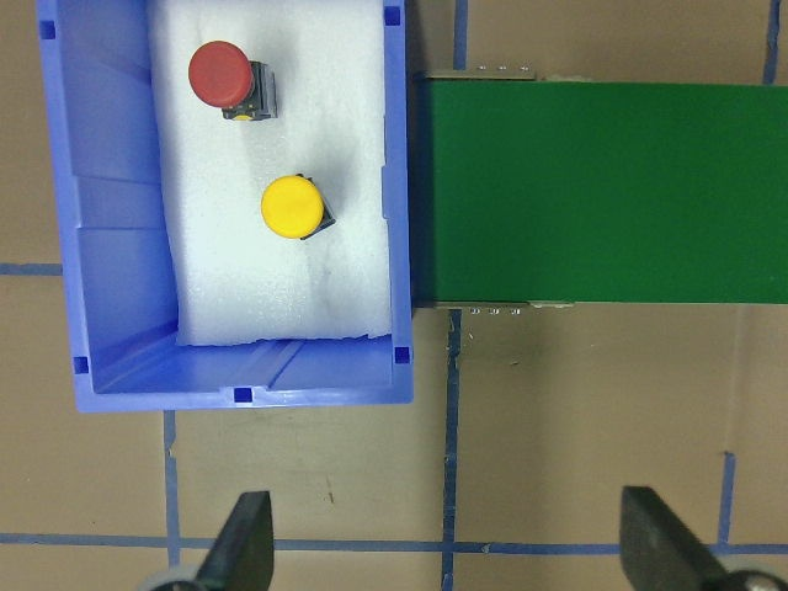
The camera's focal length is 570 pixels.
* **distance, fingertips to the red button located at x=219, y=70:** 29.1 centimetres
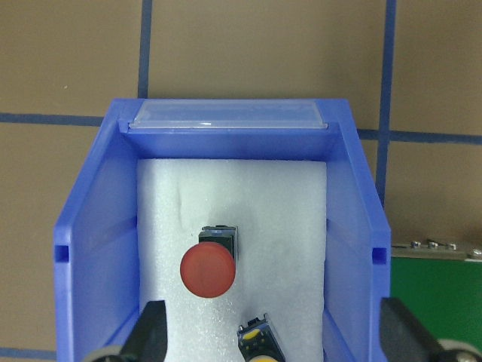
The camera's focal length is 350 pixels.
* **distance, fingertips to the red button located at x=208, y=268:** 8.7 centimetres
